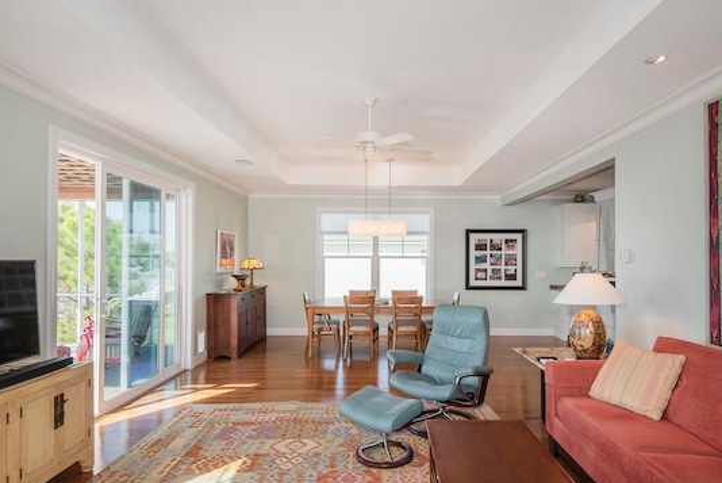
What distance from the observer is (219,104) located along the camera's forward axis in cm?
388

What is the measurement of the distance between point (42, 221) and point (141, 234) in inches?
57.9

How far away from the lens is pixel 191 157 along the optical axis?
4.91m

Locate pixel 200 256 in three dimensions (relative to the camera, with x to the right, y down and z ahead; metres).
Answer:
(-2.07, 0.20, 5.54)

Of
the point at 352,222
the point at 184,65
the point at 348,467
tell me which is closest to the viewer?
the point at 348,467

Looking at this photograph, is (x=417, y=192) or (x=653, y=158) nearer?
(x=653, y=158)

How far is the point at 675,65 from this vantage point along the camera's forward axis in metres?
2.38

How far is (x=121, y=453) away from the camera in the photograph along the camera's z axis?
3.00 metres

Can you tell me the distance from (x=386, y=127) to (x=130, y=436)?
3.68 meters

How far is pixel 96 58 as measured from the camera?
252 centimetres

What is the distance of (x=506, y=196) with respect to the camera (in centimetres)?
694

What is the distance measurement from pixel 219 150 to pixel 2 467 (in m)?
3.19

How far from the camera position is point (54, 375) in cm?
253

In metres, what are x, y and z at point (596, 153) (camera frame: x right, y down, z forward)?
(2.37, -0.88, 4.05)

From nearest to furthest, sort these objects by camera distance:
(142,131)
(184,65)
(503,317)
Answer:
1. (184,65)
2. (142,131)
3. (503,317)

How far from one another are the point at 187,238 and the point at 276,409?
8.33ft

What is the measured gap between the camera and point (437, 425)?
236 centimetres

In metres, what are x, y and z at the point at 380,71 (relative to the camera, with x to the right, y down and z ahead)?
(0.16, -1.31, 3.25)

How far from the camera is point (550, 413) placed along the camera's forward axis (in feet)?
9.18

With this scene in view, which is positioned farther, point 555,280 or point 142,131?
point 555,280

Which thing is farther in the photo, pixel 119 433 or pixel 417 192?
pixel 417 192

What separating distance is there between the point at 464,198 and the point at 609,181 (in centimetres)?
224

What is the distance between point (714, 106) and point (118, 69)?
3750mm
